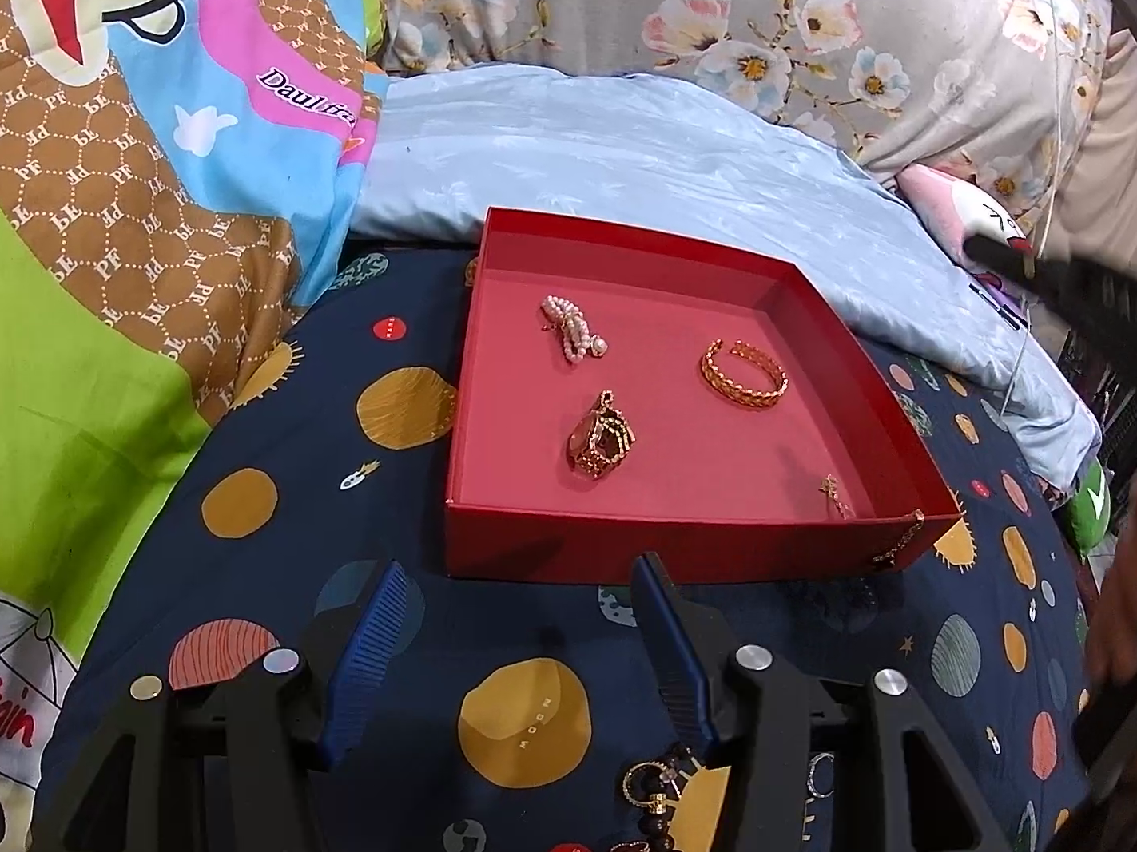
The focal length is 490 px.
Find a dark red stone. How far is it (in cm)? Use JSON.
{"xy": [601, 437], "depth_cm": 22.7}
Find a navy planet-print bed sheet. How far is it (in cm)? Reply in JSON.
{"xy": [387, 524], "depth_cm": 19.2}
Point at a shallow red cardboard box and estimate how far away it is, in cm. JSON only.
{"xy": [683, 548], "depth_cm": 16.2}
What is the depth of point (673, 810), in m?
0.125
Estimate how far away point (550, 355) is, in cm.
27.7
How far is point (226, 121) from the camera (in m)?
0.276
